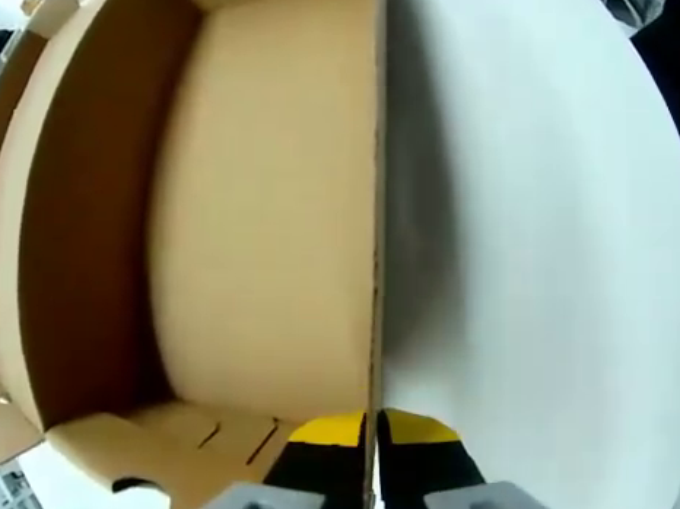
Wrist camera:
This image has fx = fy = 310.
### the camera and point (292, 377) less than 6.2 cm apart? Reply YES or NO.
NO

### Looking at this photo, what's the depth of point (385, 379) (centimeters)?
13.9 cm

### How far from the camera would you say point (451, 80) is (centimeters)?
14.3 cm

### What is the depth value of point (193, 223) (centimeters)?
15.8 cm

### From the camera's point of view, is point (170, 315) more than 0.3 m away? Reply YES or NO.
NO

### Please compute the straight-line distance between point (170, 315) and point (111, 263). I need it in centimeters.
5.0 cm

